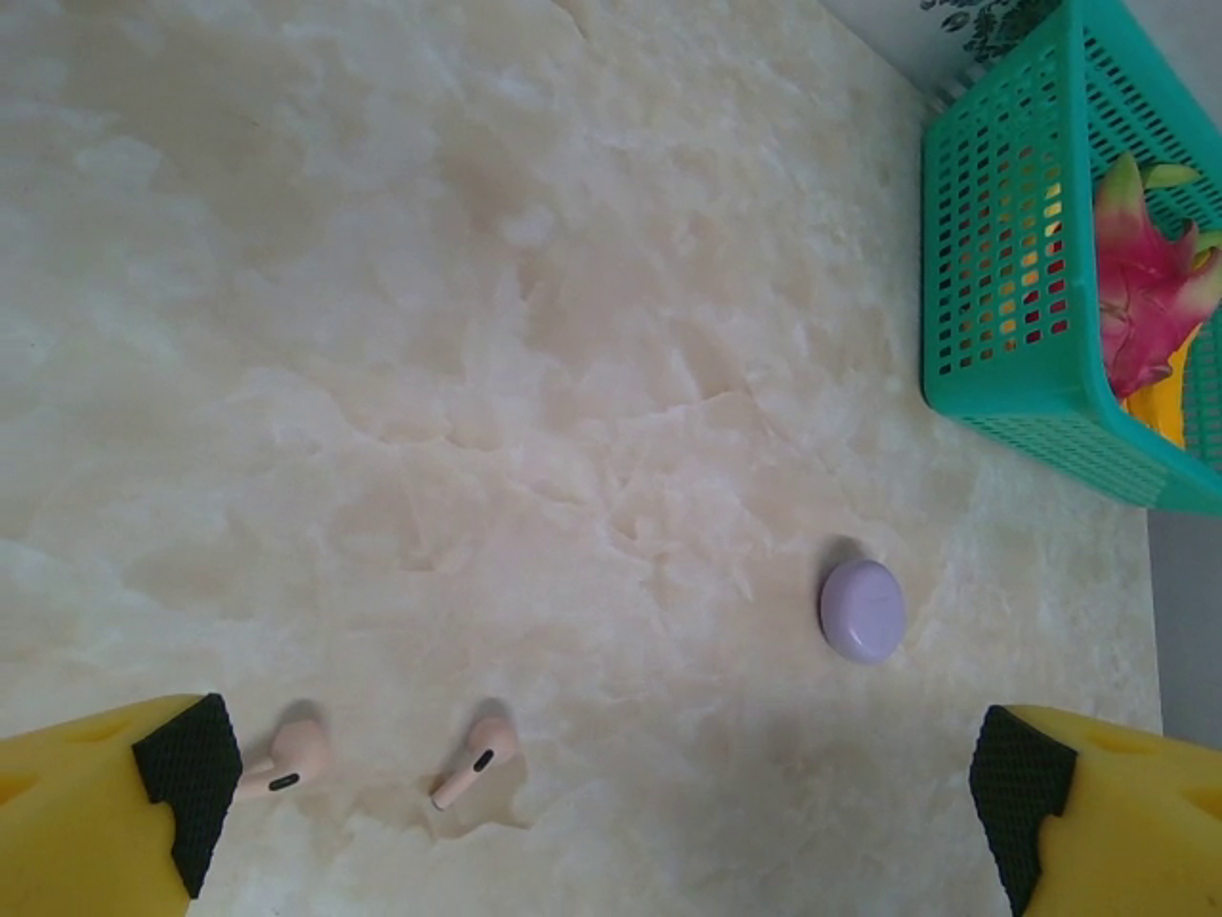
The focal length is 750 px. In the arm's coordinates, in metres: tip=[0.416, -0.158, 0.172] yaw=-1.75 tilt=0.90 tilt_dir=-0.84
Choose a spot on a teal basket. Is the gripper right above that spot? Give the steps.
Teal basket: pixel (993, 287)
Going straight down, the gripper lands at: (270, 673)
Gap right in the image ≈ 0.328 m
Gap up in the image ≈ 0.193 m
Image right, in the arm's axes = (cos(yaw), sin(yaw)) = (cos(-1.75), sin(-1.75)) = (-0.178, -0.984)
Image up, in the arm's axes = (-sin(yaw), cos(yaw)) = (0.984, -0.178)
Move = gap right × image right + gap up × image up = 0.328 × (-0.178, -0.984) + 0.193 × (0.984, -0.178) = (0.132, -0.357) m
Target = tip + move = (0.416, -0.158) + (0.132, -0.357) = (0.548, -0.515) m
Length of the move = √(0.132² + (-0.357)²) = 0.381 m
Lined up (within 0.02 m)? 0.381 ≥ 0.02, so no
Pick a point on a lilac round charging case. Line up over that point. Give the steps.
Lilac round charging case: pixel (860, 608)
Going straight down, the gripper lands at: (270, 673)
Gap right in the image ≈ 0.250 m
Gap up in the image ≈ 0.024 m
Image right, in the arm's axes = (cos(yaw), sin(yaw)) = (cos(-1.75), sin(-1.75)) = (-0.178, -0.984)
Image up, in the arm's axes = (-sin(yaw), cos(yaw)) = (0.984, -0.178)
Move = gap right × image right + gap up × image up = 0.250 × (-0.178, -0.984) + 0.024 × (0.984, -0.178) = (-0.021, -0.250) m
Target = tip + move = (0.416, -0.158) + (-0.021, -0.250) = (0.395, -0.408) m
Length of the move = √((-0.021)² + (-0.250)²) = 0.251 m
Lined up before the move (within 0.02 m)? 0.251 ≥ 0.02, so no
